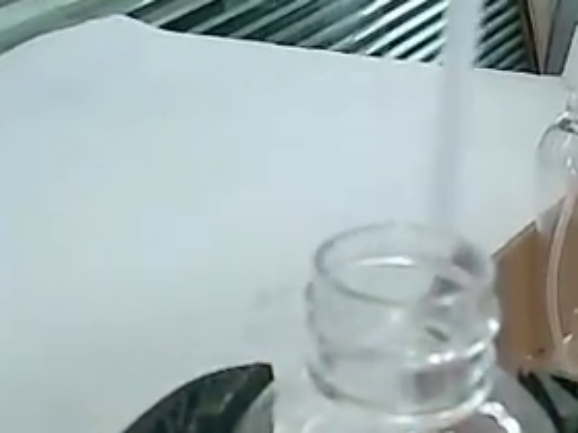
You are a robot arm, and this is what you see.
From the look of it, pixel <164, 34> is 81 centimeters from the camera.
From the viewpoint of this photo, pixel <129, 48> is 79 centimeters away.
Pixel <7, 299> and pixel <59, 131> are 20 centimeters apart.
Measured in 3D, the distance from pixel <129, 48> to pixel <554, 210> is 53 centimeters.
Seen from the camera, pixel <7, 299> lies at a depth of 49 centimeters.
Measured from the camera, the closer of pixel <467, 137> and pixel <245, 77> is pixel <467, 137>.
